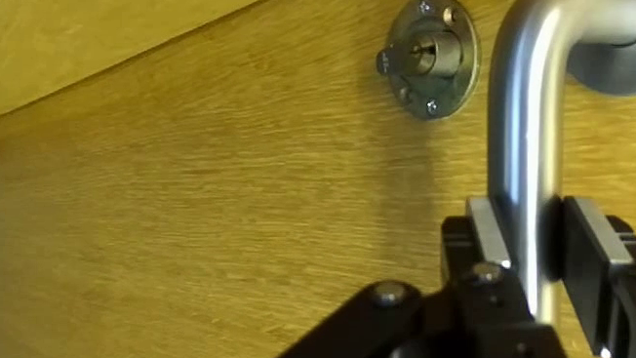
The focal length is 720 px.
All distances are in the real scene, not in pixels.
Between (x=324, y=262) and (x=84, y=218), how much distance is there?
35.3 centimetres

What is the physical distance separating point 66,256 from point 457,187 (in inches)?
20.08

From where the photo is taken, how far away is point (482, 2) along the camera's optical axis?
0.241 metres

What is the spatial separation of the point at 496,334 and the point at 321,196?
0.776 feet

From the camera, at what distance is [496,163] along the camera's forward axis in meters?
0.168

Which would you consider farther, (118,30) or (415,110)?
(118,30)

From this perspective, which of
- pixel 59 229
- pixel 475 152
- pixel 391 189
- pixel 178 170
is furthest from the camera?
pixel 59 229

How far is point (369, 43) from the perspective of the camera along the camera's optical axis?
0.295 meters

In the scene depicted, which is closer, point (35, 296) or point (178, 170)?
point (178, 170)

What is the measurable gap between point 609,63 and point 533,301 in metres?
0.109

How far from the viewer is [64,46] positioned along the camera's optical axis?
1.471ft

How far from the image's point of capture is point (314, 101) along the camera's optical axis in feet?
1.096

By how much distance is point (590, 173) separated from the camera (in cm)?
21.1

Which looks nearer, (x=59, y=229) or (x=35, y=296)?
(x=59, y=229)

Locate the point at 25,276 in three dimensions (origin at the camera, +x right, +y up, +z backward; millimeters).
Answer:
(-305, -103, -804)

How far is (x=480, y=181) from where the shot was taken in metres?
0.252

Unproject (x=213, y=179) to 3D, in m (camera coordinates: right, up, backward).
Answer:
(-0.060, 0.000, -0.429)

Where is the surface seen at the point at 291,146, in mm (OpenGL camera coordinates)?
(-12, 16, -355)

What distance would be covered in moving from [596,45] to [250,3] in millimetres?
201

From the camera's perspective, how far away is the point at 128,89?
0.524 metres

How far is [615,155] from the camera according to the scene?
0.668 ft

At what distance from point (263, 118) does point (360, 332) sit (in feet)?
0.887

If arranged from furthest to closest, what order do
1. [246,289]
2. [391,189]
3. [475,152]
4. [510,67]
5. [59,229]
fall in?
[59,229], [246,289], [391,189], [475,152], [510,67]
